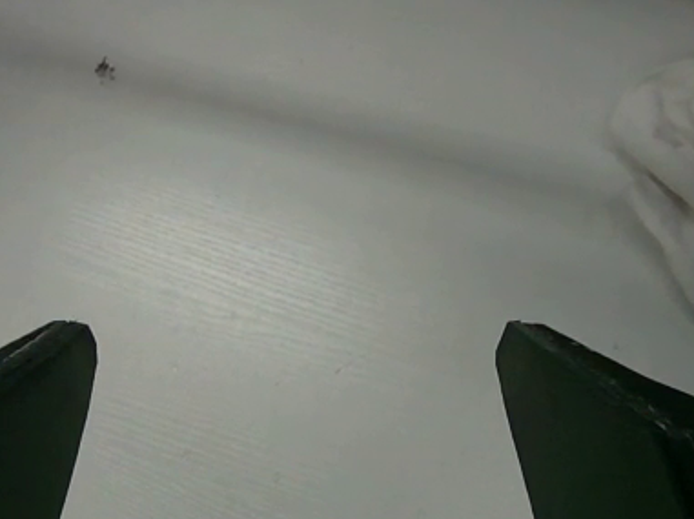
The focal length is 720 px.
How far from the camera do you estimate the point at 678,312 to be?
408 millimetres

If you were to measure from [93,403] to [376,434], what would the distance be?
0.546 feet

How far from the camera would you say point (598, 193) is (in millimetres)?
434

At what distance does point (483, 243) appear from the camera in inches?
16.91

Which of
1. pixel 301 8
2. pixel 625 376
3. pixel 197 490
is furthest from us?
pixel 301 8

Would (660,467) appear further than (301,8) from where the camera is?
No

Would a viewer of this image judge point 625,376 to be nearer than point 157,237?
Yes

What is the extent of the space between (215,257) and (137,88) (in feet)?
0.465

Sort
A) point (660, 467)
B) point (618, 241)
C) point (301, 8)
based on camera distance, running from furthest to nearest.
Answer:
point (301, 8), point (618, 241), point (660, 467)

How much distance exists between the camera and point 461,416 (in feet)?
1.307

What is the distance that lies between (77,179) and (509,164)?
0.279m

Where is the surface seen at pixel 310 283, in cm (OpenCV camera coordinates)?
(-2.2, 1.4, 42.9)

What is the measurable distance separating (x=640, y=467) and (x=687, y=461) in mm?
12

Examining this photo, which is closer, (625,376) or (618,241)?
(625,376)

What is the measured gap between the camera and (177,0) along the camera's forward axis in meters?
0.507

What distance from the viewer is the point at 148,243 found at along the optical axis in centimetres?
44.6

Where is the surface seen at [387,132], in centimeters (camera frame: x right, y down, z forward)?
(2.5, -8.1, 45.8)

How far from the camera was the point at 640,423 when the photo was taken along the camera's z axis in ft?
0.299

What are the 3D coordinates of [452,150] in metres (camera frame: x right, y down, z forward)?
(0.065, -0.068, 0.450)

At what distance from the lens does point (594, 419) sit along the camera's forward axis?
0.105 metres

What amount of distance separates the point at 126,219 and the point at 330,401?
0.576ft

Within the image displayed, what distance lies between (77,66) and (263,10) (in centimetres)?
13.9

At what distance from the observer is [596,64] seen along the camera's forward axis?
0.462 metres
